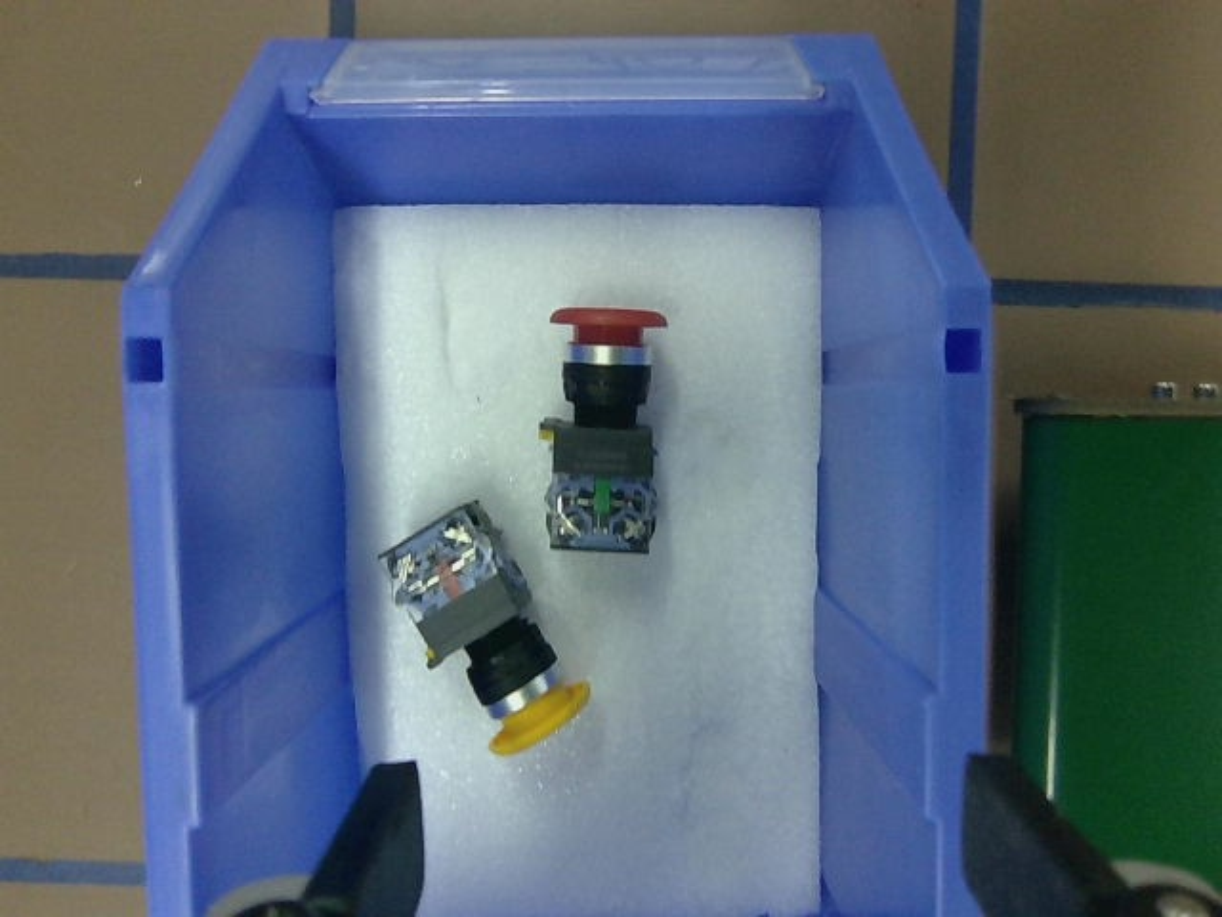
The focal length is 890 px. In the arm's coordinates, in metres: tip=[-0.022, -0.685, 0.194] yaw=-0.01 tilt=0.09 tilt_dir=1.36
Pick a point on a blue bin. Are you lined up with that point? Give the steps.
Blue bin: at (783, 123)
Spot straight below the gripper: (647, 610)
Error right in the picture ≈ 0.044 m
Error up in the picture ≈ 0.158 m
Picture right, in the arm's axes = (cos(yaw), sin(yaw)) = (cos(-0.01), sin(-0.01)) = (1.000, -0.010)
Picture up, in the arm's axes = (-sin(yaw), cos(yaw)) = (0.010, 1.000)
Move = error right * picture right + error up * picture up = 0.044 * (1.000, -0.010) + 0.158 * (0.010, 1.000) = (0.046, 0.158) m
New position = tip + move = (-0.022, -0.685) + (0.046, 0.158) = (0.024, -0.527) m
Distance to move = sqrt(0.046^2 + 0.158^2) = 0.165 m
Lined up (within 0.02 m)? 0.165 >= 0.02, so no
